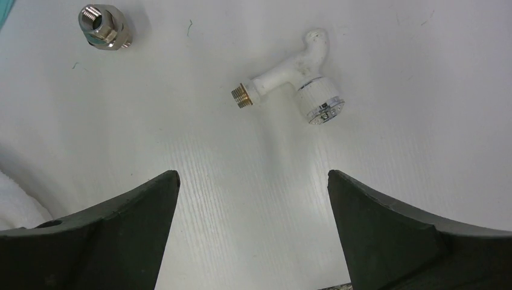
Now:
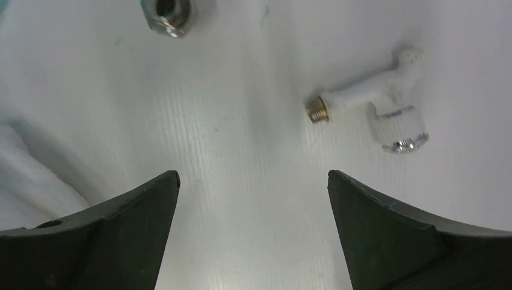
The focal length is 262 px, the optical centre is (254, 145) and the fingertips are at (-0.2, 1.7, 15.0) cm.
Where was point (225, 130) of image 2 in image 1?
[168, 128]
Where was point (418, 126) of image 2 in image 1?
[329, 91]
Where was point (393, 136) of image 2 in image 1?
[309, 105]
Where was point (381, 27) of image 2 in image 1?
[287, 19]
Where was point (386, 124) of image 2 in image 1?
[301, 96]
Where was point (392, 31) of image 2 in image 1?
[297, 21]
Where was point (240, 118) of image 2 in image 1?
[180, 116]
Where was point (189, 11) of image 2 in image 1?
[118, 25]
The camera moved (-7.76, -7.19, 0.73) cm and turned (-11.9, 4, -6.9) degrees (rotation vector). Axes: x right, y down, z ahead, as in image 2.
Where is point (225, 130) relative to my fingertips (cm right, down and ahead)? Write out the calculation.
Match in image 1: (168, 128)
Lens distortion: small
Corrected for the turn = (168, 128) rotated by (11.9, -4, 6.9) degrees = (149, 58)
Disparity in x = 149 - 225 = -76 px
Pixels from centre = 149 - 254 = -105 px
Depth = (focal length · move right - pixels from centre · move ahead) / disparity = (262 · (-7.76) - (-105) · 0.73) / (-76) = (-2033.12 - (-76.65)) / (-76) = -1956.47 / (-76) = 25.7 cm
Right of the camera = (x - centre x) · depth / focal length = (225 - 254) · 25.7 / 262 = -2.8 cm
Down from the camera = (y - centre y) · depth / focal length = (130 - 145) · 25.7 / 262 = -1.5 cm
Offset = (right, down, depth) - fingertips = (-2.8, -1.5, 25.7) - (-0.2, 1.7, 15.0) = (-2.6, -3.2, 10.7) cm
Would the fingertips close on that exact spot? no
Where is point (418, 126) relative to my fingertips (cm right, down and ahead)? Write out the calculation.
Match in image 1: (329, 91)
Lens distortion: small
Corrected for the turn = (329, 91) rotated by (11.9, -4, 6.9) degrees = (323, 42)
Disparity in x = 323 - 418 = -95 px
Pixels from centre = 323 - 254 = 69 px
Depth = (focal length · move right - pixels from centre · move ahead) / disparity = (262 · (-7.76) - 69 · 0.73) / (-95) = (-2033.12 - 50.37) / (-95) = -2083.49 / (-95) = 21.9 cm
Right of the camera ≈ 13.9 cm
Down from the camera ≈ -1.6 cm
Offset = (right, down, depth) - fingertips = (13.9, -1.6, 21.9) - (-0.2, 1.7, 15.0) = (14.1, -3.3, 6.9) cm
Would the fingertips close on that exact spot? no
